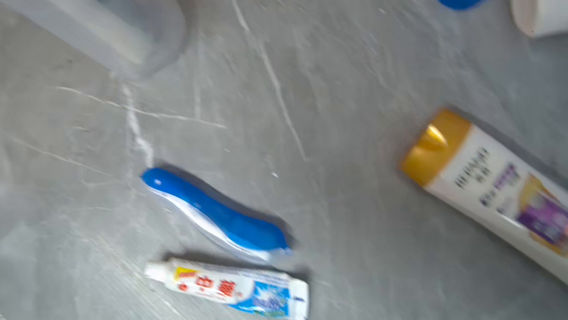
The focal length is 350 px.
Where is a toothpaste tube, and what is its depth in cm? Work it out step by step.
Pixel: (257, 291)
Endpoints: (145, 268), (307, 301)
Apparent span = √((307 - 145)² + (301 - 268)²) = 165 px
Actual span ≈ 10.4 cm
Distance = focal length × actual span / apparent span = 350 × 10.4 / 165 = 22.1 cm
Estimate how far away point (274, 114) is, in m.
0.235
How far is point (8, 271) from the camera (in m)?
0.260
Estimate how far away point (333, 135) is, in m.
0.227
